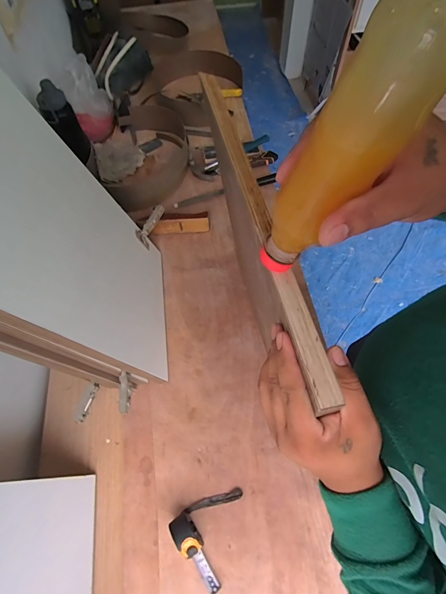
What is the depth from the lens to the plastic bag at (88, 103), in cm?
101.1
